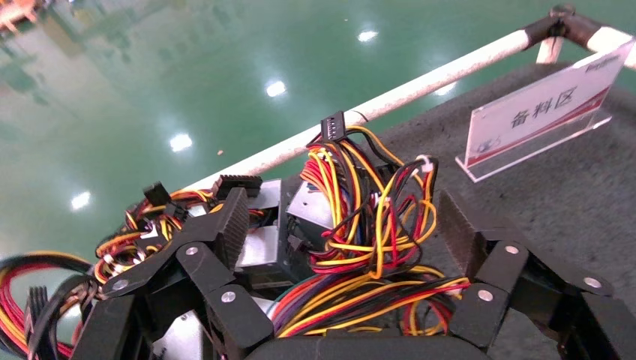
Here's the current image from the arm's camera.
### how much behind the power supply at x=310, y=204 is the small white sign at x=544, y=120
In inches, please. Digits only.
4.6

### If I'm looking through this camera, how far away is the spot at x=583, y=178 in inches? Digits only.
15.0

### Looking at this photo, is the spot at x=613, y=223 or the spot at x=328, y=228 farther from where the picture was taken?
spot at x=613, y=223

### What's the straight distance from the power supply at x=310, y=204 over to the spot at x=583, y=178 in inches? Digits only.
13.1

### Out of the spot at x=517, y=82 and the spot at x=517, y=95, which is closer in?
spot at x=517, y=95

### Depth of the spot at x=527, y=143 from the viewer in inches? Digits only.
17.0

